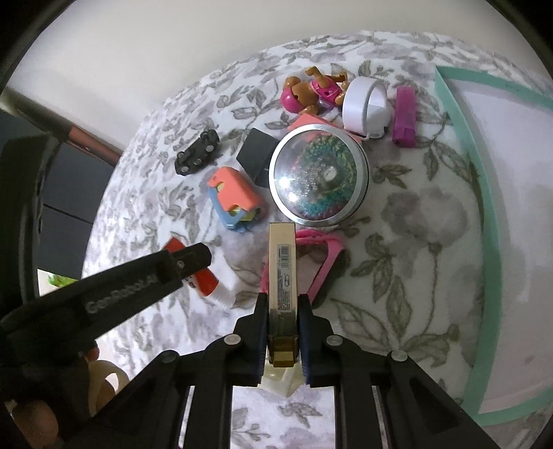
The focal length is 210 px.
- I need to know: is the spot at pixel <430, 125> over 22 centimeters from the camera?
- no
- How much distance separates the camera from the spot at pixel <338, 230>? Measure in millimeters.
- Looks like 153 millimeters.
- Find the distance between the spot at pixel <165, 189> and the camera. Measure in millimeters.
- It's 288 millimeters away.
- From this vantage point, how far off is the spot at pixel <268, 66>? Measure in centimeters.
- Close to 27.3 centimeters.
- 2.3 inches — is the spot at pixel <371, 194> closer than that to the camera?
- no
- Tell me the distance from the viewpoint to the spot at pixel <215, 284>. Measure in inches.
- 6.2 inches, roughly.
